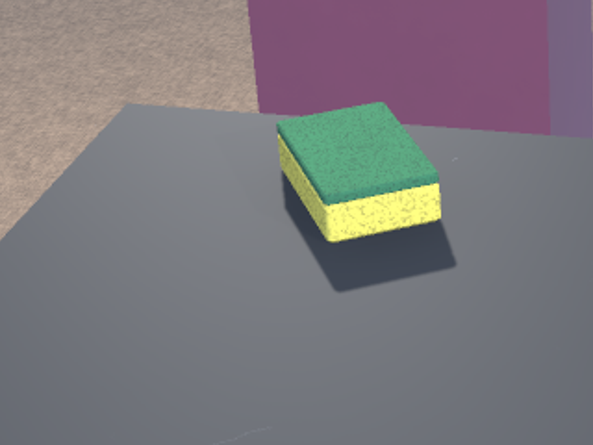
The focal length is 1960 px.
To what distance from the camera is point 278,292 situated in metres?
0.935

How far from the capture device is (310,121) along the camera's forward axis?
1.032 m

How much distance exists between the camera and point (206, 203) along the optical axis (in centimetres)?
102.1

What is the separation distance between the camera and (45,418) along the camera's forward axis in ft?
2.818
